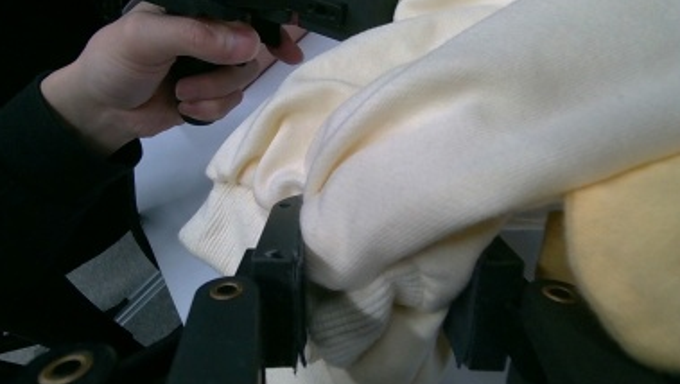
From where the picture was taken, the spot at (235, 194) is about 13.3 centimetres away.
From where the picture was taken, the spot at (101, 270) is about 146.8 centimetres away.
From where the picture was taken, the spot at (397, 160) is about 7.3 centimetres away.
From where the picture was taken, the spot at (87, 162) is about 23.9 centimetres away.
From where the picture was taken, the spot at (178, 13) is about 17.8 centimetres away.
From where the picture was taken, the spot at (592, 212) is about 6.5 centimetres away.
